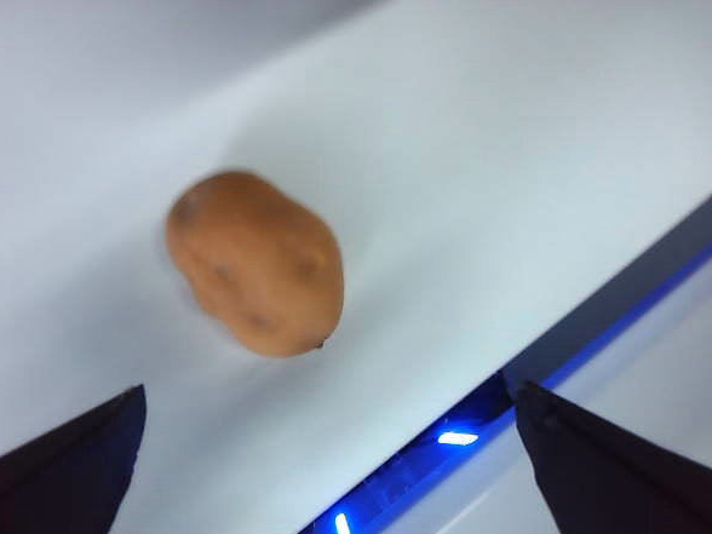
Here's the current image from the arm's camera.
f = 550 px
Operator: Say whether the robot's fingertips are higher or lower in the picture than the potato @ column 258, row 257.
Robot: lower
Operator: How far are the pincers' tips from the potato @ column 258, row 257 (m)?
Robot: roughly 0.098 m
